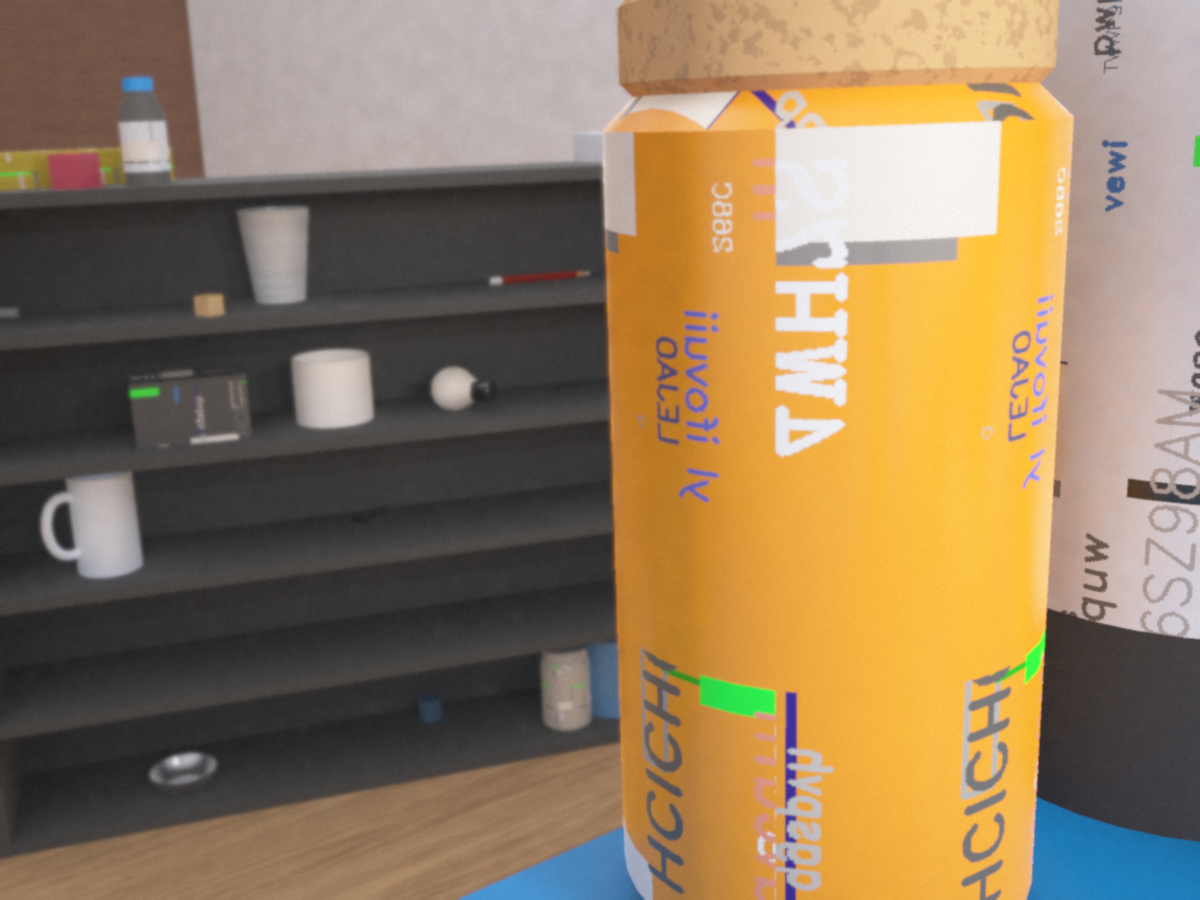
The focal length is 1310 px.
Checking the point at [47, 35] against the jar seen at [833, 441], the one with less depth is the jar seen at [833, 441].
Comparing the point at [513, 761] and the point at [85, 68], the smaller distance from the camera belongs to the point at [513, 761].
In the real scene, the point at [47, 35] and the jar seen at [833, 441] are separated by 12.7ft, point to point.
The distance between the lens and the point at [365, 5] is 12.2ft.
